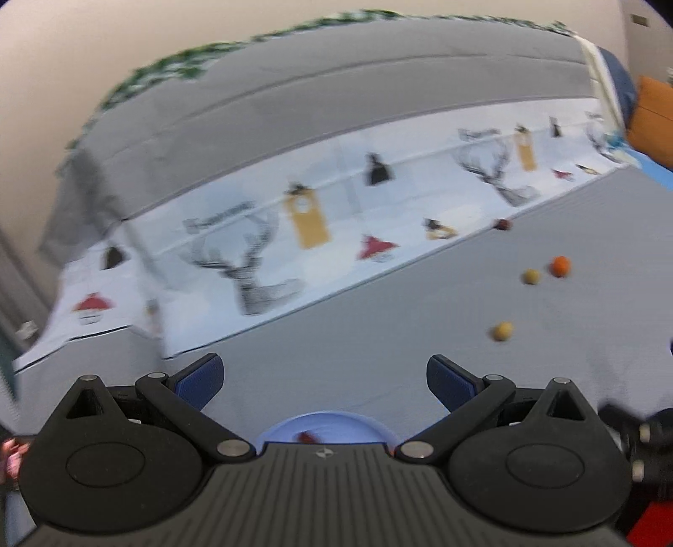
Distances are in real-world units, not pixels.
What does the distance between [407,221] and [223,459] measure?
0.619 metres

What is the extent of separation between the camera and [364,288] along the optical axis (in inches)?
21.01

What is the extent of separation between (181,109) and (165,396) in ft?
1.838

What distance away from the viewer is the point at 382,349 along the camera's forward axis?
1.426 ft

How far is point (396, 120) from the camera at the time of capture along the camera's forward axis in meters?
0.571

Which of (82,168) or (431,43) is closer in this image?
(82,168)

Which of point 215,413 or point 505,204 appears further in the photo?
point 505,204

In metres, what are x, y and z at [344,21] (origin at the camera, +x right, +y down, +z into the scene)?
(0.042, -0.631, 0.564)

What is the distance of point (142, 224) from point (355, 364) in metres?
0.453

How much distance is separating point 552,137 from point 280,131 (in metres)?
0.756

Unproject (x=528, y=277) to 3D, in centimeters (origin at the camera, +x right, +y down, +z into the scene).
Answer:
(34.0, -0.5, 45.0)

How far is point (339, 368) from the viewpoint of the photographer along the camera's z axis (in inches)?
16.77

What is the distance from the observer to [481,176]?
0.653 metres

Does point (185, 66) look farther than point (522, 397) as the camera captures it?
Yes

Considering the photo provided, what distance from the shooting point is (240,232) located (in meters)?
0.578

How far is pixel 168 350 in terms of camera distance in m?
0.497

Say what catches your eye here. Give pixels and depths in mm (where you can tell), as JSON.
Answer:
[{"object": "cream wall", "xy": [63, 63]}, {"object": "dark red fruit", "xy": [503, 224], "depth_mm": 554}, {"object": "yellow fruit", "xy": [502, 331], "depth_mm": 385}, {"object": "grey blanket", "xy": [337, 97], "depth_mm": 526}, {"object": "orange fruit", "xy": [560, 266], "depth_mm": 434}, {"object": "pale blue plate", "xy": [337, 421], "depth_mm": 347}]

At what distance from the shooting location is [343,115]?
0.545 meters
